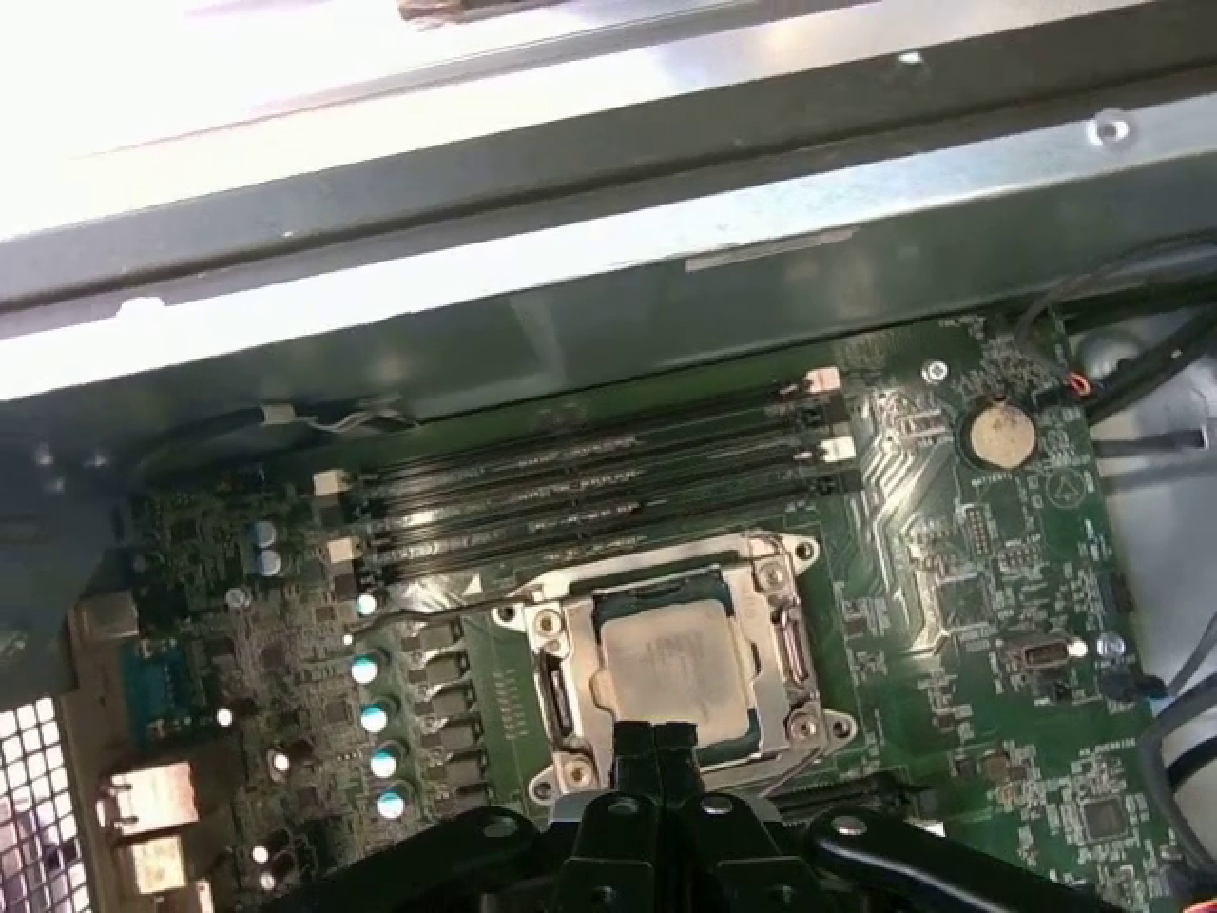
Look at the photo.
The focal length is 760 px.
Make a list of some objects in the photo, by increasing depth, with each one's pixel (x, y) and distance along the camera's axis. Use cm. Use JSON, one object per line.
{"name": "black cable", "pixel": [162, 447], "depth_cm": 17.9}
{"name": "black cable", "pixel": [1200, 699], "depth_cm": 20.0}
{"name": "blue capacitor", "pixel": [390, 805], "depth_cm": 22.4}
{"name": "blue capacitor", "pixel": [375, 718], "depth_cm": 22.5}
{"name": "silver computer processor", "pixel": [710, 634], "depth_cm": 22.5}
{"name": "blue capacitor", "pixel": [366, 668], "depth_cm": 22.6}
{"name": "blue capacitor", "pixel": [269, 563], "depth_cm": 22.7}
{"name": "blue capacitor", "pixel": [263, 533], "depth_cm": 22.8}
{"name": "green motherboard", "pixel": [396, 634], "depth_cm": 23.4}
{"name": "black cable", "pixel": [1081, 284], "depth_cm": 23.7}
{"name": "black cable", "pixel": [1145, 373], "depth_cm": 24.1}
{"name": "black cable", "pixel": [1176, 440], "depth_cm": 24.9}
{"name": "black cable", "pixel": [1105, 309], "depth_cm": 24.9}

